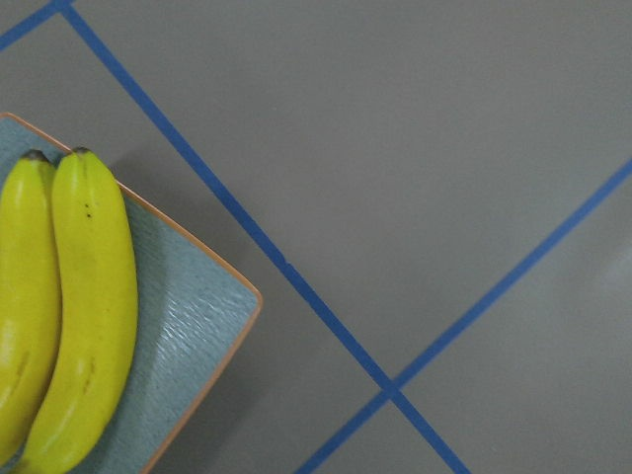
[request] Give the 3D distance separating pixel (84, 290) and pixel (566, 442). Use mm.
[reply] approx. 392 millimetres
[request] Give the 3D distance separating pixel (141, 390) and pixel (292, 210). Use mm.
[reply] approx. 169 millimetres
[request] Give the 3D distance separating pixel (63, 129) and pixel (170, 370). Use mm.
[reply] approx. 204 millimetres
